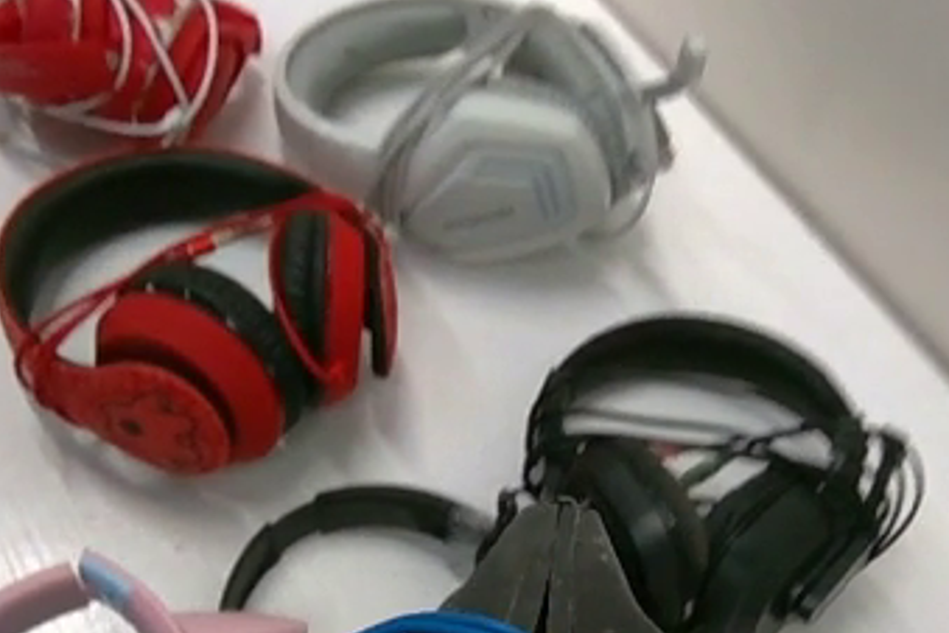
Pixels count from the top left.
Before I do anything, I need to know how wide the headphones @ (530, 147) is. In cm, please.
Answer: Close to 21.0 centimeters.
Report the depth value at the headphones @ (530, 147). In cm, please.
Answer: 52.9 centimeters, roughly.
